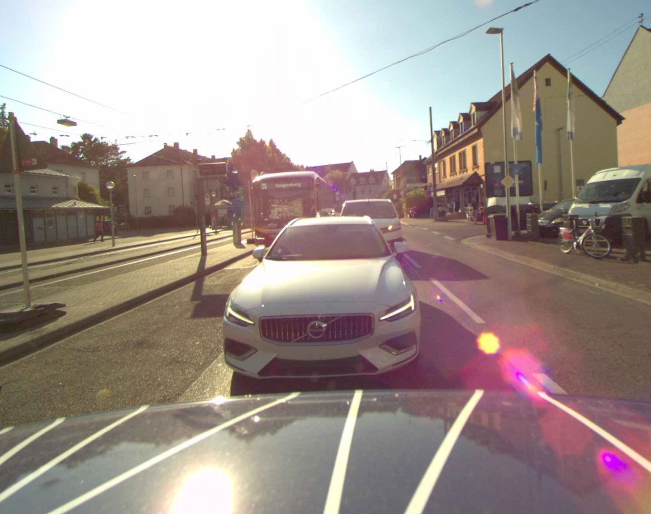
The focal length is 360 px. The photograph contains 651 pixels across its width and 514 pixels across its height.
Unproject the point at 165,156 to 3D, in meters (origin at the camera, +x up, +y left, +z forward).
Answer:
(17.25, 26.77, 61.62)

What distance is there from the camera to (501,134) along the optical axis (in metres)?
26.5

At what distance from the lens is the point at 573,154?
2631cm

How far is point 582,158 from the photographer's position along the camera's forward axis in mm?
26308

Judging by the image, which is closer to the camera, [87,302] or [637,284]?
[637,284]

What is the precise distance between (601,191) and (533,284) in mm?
7229

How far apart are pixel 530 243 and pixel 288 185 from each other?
9372 mm

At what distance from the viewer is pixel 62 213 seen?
98.1 feet

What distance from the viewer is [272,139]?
6716 cm

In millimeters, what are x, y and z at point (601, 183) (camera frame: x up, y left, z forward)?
(2404, -9172, 10742)

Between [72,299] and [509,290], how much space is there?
8853 millimetres

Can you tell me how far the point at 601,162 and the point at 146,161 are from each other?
63152mm

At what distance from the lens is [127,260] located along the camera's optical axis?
48.3 feet

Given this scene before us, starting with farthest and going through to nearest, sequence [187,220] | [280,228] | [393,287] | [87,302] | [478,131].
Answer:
[187,220], [478,131], [280,228], [87,302], [393,287]

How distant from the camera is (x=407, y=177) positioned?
7198 centimetres

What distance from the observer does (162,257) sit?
16.0 meters

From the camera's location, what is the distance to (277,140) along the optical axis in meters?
67.8

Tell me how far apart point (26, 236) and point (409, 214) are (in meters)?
34.2

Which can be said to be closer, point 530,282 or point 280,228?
point 530,282

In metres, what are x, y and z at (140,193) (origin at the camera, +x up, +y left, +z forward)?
(10.83, 30.10, 61.30)

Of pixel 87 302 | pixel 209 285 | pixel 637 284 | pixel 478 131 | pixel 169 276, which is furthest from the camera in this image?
pixel 478 131

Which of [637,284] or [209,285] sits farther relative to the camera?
[209,285]

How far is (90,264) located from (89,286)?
4827 mm
